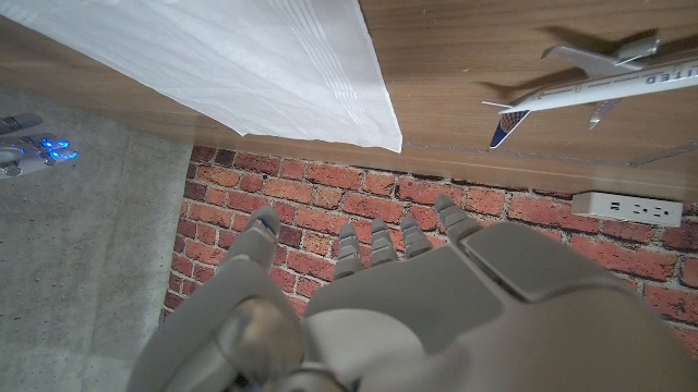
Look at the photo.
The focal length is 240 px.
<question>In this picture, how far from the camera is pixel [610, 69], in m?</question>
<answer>Its depth is about 0.159 m.</answer>
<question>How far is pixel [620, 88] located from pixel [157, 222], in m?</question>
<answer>1.235 m</answer>
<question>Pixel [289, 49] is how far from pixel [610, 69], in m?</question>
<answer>Approximately 0.240 m.</answer>
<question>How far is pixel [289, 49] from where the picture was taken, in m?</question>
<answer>I'd estimate 0.226 m.</answer>
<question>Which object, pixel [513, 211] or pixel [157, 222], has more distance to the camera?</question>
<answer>Pixel [157, 222], by depth.</answer>
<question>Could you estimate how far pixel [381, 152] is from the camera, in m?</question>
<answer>Looks like 0.535 m.</answer>
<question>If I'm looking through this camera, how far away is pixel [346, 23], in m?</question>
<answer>Somewhere near 0.181 m.</answer>
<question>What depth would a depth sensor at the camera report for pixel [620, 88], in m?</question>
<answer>0.163 m from the camera.</answer>
